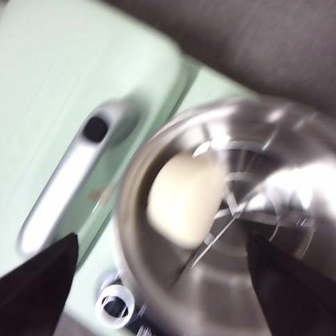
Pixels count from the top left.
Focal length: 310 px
Q1. quick q: the smooth cream bun at (185, 199) farther from cam than point (231, 19)? Answer yes or no.
A1. No

Q2. quick q: point (208, 41) farther from cam than point (169, 148)? Answer yes or no.
A2. Yes

Q3. quick q: point (199, 224) farther from cam than point (98, 300)? Answer yes or no.
A3. No

Q4. quick q: point (314, 217) farther from cam than point (29, 146)? Answer yes or no.
A4. No

